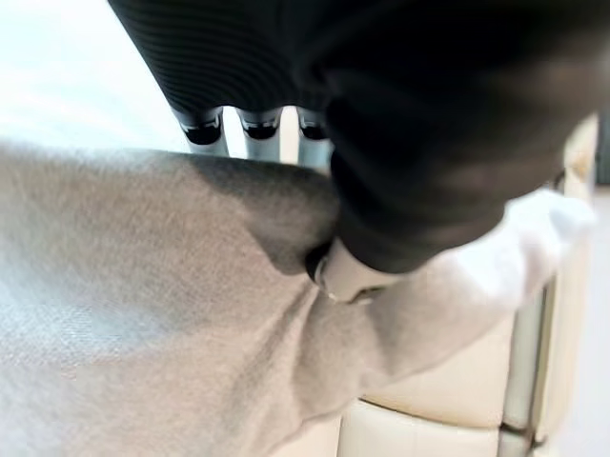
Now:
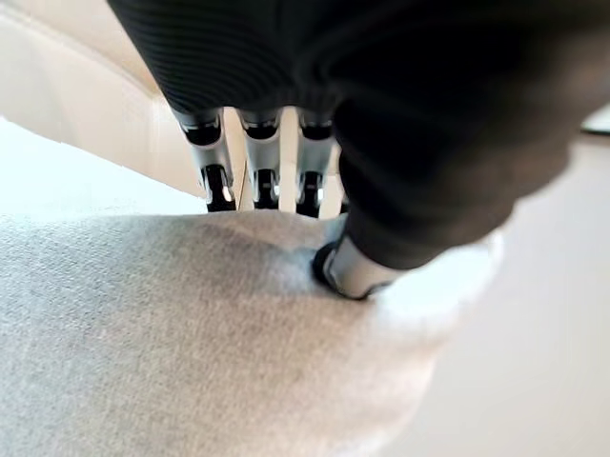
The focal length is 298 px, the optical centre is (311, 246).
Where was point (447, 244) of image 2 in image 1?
on the gripper
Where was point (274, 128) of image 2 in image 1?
on the gripper
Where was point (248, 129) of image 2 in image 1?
on the gripper
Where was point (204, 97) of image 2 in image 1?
on the gripper
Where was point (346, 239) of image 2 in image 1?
on the gripper
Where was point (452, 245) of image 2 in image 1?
on the gripper
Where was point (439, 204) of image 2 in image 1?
on the gripper
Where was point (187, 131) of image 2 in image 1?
on the gripper
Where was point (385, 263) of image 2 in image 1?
on the gripper
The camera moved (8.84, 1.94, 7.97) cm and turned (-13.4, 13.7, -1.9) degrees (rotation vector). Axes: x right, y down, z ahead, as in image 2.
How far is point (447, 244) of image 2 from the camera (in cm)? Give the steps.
In image 1: it moves with the camera, so can't triangulate
Estimated depth ≈ 7.2 cm
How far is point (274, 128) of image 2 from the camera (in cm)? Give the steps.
In image 1: it moves with the camera, so can't triangulate
Estimated depth ≈ 13.9 cm
